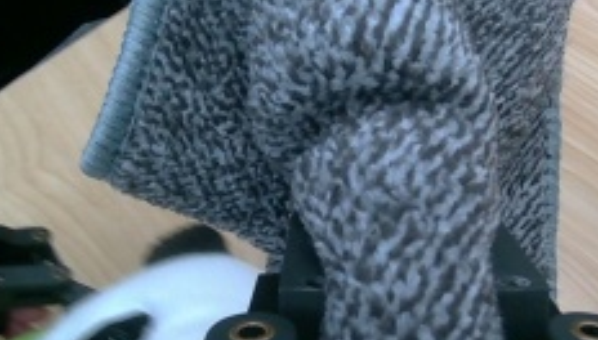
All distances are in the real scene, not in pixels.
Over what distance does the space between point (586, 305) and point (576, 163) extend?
8.0cm

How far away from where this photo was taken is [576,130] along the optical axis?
0.300 meters

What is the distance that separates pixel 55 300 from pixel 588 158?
268mm

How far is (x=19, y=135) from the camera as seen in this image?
1.319 feet

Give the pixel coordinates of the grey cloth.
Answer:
(380,160)

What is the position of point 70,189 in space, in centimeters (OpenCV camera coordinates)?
(-14.2, 1.3, 36.3)

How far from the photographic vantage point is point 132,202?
0.346 metres

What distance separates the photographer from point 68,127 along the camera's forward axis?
39.4cm

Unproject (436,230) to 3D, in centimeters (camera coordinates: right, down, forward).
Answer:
(1.7, 0.7, 6.6)

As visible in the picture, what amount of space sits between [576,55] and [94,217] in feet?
1.001

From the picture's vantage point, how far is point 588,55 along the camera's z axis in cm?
32.6

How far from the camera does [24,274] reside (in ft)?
0.787

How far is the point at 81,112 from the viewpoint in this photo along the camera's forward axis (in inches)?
15.75

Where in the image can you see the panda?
(119, 333)

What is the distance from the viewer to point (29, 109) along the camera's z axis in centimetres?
41.4
